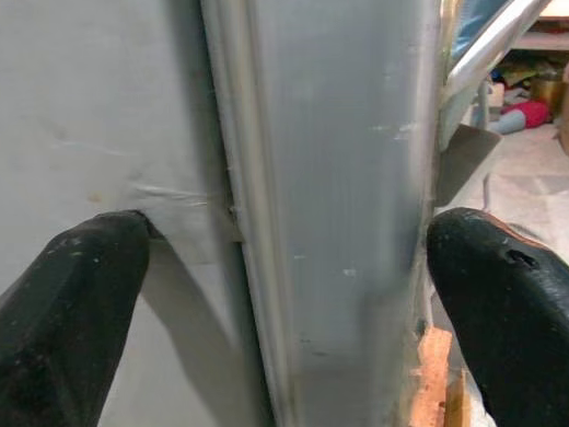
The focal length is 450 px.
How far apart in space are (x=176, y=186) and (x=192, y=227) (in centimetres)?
1.0

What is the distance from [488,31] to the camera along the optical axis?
63.8 centimetres

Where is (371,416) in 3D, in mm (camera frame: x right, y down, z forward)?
(23, 54, 119)

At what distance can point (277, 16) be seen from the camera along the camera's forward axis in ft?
0.225

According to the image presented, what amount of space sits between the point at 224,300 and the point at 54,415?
0.051 m

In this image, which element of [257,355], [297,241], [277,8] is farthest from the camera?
[257,355]

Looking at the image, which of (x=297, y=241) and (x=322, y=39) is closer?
(x=322, y=39)

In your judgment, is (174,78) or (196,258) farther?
(196,258)

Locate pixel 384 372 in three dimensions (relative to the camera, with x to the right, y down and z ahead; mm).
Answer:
(24, 38, 108)

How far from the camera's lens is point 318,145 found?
7.9 centimetres

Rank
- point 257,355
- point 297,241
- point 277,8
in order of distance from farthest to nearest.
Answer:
point 257,355 > point 297,241 > point 277,8

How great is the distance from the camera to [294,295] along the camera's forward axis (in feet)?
0.326

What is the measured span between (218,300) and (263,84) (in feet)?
0.186

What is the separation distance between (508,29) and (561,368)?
0.686 m

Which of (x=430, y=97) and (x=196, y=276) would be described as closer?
(x=430, y=97)

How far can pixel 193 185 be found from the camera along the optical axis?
0.092 m

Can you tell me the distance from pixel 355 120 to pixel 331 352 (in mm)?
58

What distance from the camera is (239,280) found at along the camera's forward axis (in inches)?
4.20

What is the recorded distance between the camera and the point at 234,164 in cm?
8.8

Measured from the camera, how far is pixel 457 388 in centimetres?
87.4

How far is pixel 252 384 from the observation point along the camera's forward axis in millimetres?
125

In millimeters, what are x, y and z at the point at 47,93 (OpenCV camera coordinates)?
(-47, -24, 84)
